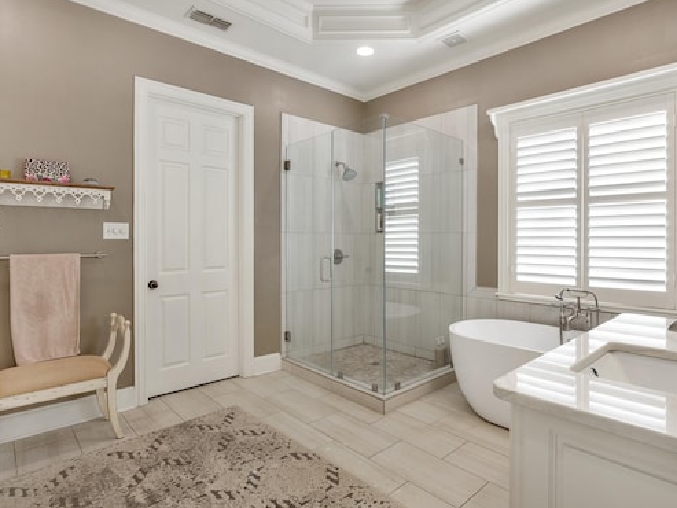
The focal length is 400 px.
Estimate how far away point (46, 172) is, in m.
2.484
